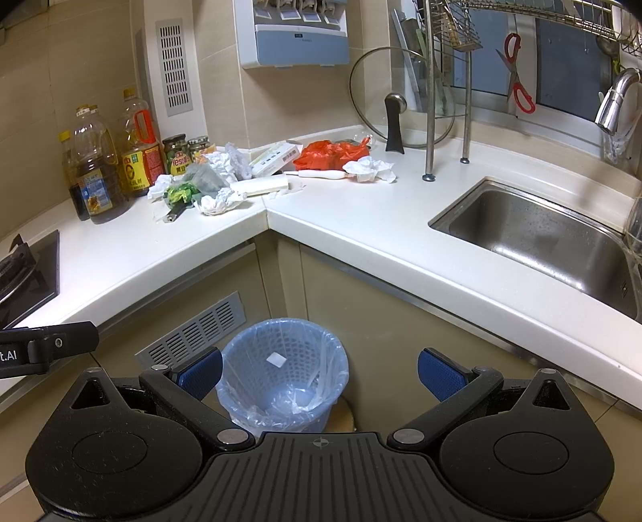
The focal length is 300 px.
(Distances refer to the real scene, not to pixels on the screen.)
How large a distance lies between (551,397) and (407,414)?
20.07 inches

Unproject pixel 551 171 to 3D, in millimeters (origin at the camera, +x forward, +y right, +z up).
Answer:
(562, 591, 266)

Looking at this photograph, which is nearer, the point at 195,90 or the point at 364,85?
the point at 195,90

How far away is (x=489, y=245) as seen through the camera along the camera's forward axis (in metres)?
0.645

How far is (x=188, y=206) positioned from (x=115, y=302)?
10.13 inches

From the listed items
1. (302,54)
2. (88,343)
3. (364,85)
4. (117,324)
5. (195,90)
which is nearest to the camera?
(88,343)

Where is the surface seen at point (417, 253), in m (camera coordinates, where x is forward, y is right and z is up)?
(0.366, 0.125, 0.028)

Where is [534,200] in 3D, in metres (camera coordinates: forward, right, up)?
(0.554, 0.503, 0.174)

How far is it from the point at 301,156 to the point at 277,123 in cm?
16.7

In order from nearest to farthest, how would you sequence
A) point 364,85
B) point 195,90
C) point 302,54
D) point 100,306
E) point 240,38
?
point 100,306 < point 240,38 < point 302,54 < point 195,90 < point 364,85

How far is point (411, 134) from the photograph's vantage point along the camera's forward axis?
2.652 ft

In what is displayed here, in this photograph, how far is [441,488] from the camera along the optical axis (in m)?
0.040

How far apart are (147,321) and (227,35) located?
2.071ft

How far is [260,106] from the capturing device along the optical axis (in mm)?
621

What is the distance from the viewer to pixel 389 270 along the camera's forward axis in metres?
0.374

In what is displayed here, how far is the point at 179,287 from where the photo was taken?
44.9cm

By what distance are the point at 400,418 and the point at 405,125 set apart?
793 mm

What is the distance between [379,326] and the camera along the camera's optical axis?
0.462 meters

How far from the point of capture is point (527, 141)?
0.587 meters

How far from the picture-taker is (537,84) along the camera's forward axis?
538 millimetres

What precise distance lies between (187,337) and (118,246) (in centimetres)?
20.9

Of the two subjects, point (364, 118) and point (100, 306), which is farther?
point (364, 118)
